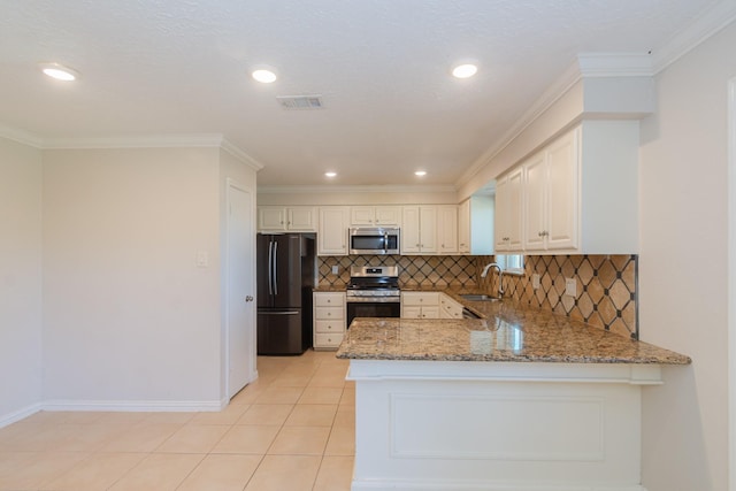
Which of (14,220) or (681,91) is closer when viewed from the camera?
(681,91)

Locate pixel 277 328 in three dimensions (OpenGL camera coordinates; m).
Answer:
(-1.15, -1.06, -4.46)

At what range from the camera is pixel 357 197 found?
4902 millimetres

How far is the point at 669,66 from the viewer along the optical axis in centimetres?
163

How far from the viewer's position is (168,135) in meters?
2.81

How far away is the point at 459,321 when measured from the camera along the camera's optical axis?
243 centimetres

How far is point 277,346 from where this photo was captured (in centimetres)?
446

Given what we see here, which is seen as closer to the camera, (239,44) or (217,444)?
(239,44)

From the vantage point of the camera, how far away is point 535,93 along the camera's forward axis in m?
2.04

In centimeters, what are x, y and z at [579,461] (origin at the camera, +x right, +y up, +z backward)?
(109, -112, -180)

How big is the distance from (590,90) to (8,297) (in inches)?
164

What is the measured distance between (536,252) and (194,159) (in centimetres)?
274

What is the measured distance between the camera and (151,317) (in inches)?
114

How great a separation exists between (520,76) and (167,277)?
9.65ft

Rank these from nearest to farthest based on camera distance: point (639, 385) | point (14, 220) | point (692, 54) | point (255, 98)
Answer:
point (692, 54)
point (639, 385)
point (255, 98)
point (14, 220)

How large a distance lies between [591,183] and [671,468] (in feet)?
4.58

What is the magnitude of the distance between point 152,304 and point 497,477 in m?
2.80

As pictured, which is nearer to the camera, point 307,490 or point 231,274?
point 307,490

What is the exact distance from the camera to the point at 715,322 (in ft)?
4.59

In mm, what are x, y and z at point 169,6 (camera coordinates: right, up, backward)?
(-755, 910, -1327)

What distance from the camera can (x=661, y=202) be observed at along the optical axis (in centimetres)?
168

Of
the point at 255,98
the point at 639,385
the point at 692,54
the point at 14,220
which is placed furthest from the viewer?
the point at 14,220

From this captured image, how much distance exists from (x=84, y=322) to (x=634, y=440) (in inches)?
154
